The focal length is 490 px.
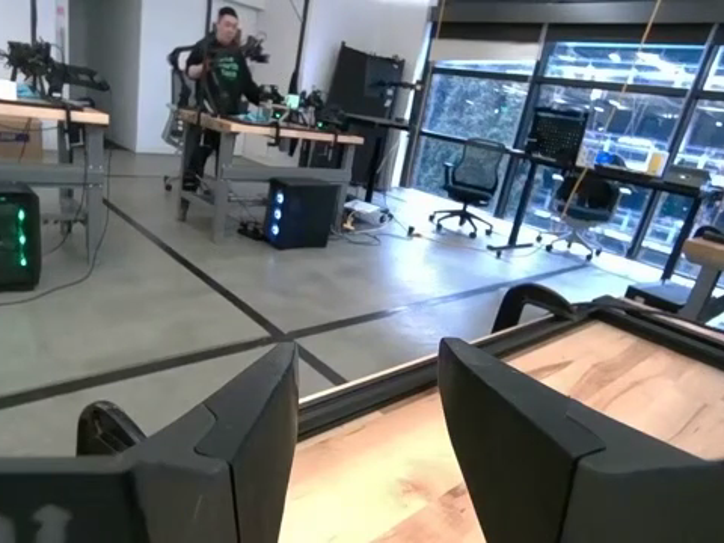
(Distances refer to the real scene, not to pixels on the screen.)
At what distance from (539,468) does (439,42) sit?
6377 millimetres

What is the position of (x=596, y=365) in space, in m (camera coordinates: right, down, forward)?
(0.285, 0.116, 0.621)

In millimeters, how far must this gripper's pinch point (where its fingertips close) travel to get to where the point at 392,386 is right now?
356

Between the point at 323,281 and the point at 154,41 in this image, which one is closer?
the point at 323,281

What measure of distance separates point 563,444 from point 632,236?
529.2cm

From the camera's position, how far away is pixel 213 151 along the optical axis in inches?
139.26

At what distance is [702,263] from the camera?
5.629 feet

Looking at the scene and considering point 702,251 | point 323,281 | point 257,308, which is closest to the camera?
point 702,251

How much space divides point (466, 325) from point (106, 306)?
6.499 feet

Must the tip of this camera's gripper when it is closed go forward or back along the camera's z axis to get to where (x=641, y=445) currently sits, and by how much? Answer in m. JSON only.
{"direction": "back", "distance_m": 0.047}

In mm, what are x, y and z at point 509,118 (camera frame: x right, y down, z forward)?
(1534, -1615, 5307)

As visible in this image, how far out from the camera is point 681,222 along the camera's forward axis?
14.716ft

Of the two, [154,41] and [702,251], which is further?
[154,41]

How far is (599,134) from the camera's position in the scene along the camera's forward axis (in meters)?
4.71

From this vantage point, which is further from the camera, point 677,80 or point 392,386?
point 677,80

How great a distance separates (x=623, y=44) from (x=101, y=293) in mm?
4812

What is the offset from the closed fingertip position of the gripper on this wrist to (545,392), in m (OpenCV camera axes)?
(0.028, -0.001, -0.030)

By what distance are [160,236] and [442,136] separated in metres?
3.55

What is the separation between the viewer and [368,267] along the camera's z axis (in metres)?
3.63

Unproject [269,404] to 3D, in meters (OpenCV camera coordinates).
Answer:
(-0.014, 0.021, 0.074)

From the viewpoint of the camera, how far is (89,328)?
205.2 cm

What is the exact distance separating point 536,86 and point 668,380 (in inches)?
201.39

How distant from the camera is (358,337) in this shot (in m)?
2.52

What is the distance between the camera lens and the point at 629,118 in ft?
15.04

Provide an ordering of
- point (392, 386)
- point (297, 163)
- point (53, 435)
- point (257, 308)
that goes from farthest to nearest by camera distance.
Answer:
point (297, 163) → point (257, 308) → point (53, 435) → point (392, 386)

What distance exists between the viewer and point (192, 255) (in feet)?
10.44

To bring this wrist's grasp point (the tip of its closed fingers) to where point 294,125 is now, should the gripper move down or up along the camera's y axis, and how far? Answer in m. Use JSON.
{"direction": "up", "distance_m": 1.092}
